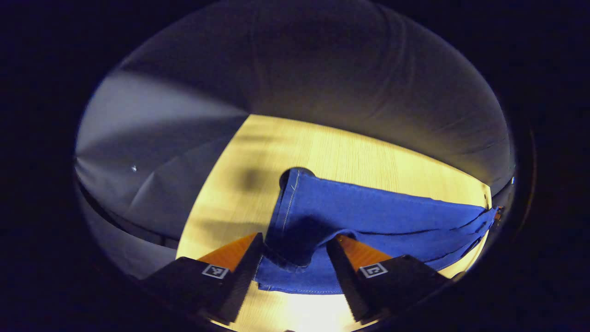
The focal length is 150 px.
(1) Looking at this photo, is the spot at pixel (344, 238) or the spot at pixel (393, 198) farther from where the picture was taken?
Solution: The spot at pixel (393, 198) is the more distant one.
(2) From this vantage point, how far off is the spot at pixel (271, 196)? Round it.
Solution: Looks like 20 cm.
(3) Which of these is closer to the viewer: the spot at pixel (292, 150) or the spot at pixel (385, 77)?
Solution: the spot at pixel (385, 77)
